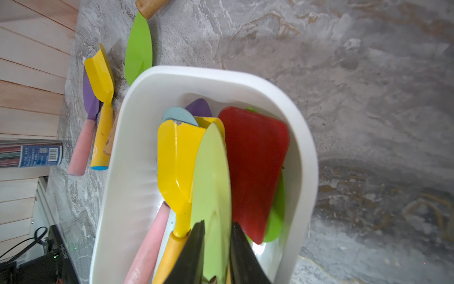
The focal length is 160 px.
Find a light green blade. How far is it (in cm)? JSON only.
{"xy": [139, 49], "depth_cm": 23.7}
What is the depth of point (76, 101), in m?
0.39
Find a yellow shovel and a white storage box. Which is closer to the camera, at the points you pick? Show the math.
Yellow shovel: pixel (100, 74), depth ≈ 28.9 cm
White storage box: pixel (166, 87), depth ≈ 14.2 cm
Depths: 14.2 < 28.9
Answer: white storage box
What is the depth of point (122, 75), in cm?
28.1
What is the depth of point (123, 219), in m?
0.17
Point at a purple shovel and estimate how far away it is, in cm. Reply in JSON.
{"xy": [79, 159], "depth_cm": 29.4}
